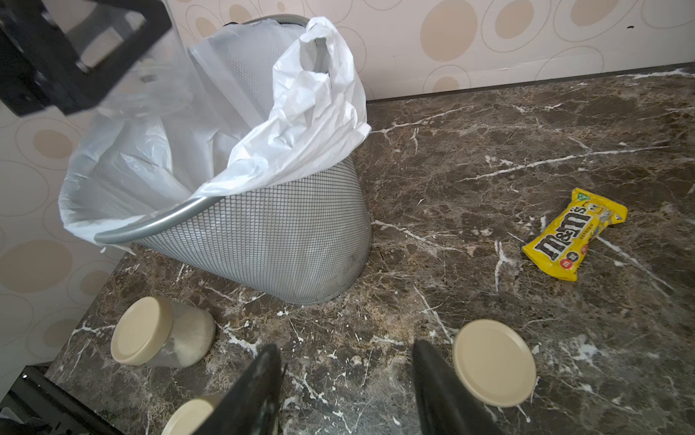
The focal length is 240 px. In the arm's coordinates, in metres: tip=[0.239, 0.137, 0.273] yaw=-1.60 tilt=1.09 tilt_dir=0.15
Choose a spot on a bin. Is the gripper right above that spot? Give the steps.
Bin: at (292, 241)
Going straight down, the gripper lands at: (414, 383)
Error right in the picture ≈ -0.089 m
Error up in the picture ≈ 0.107 m
Picture right, in the arm's axes = (cos(yaw), sin(yaw)) = (cos(-1.60), sin(-1.60)) = (-0.029, -1.000)
Picture up, in the arm's axes = (-sin(yaw), cos(yaw)) = (1.000, -0.029)
Move = error right * picture right + error up * picture up = -0.089 * (-0.029, -1.000) + 0.107 * (1.000, -0.029) = (0.110, 0.086) m
New position = tip + move = (0.239, 0.137) + (0.110, 0.086) = (0.349, 0.223) m
Distance to move = sqrt(0.110^2 + 0.086^2) = 0.140 m
Lined up (within 0.02 m)? 0.140 >= 0.02, so no
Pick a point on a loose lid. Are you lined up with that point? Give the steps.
Loose lid: at (494, 362)
Going straight down, the gripper lands at: (414, 383)
Error right in the picture ≈ 0.093 m
Error up in the picture ≈ 0.018 m
Picture right, in the arm's axes = (cos(yaw), sin(yaw)) = (cos(-1.60), sin(-1.60)) = (-0.029, -1.000)
Picture up, in the arm's axes = (-sin(yaw), cos(yaw)) = (1.000, -0.029)
Move = error right * picture right + error up * picture up = 0.093 * (-0.029, -1.000) + 0.018 * (1.000, -0.029) = (0.015, -0.094) m
New position = tip + move = (0.239, 0.137) + (0.015, -0.094) = (0.254, 0.043) m
Distance to move = sqrt(0.015^2 + (-0.094)^2) = 0.095 m
Lined up (within 0.02 m)? 0.095 >= 0.02, so no
